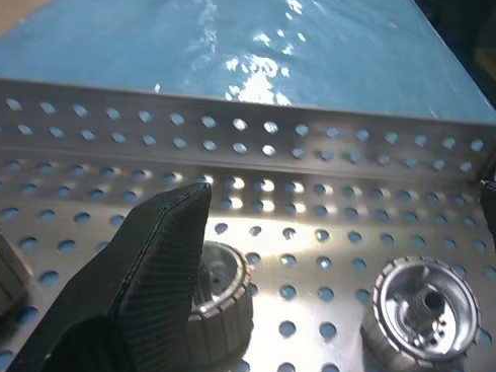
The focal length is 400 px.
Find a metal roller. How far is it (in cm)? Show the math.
Position in the image: (421, 316)
Opposite edges: (377, 357), (459, 275)
Apparent span = √((459 - 377)² + (357 - 275)²) = 116 px
True span ≈ 4.0 cm
Depth = focal length × true span / apparent span = 400 × 4.0 / 116 = 13.8 cm
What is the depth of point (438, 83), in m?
0.312
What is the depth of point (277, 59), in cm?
31.1
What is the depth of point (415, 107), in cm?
27.5
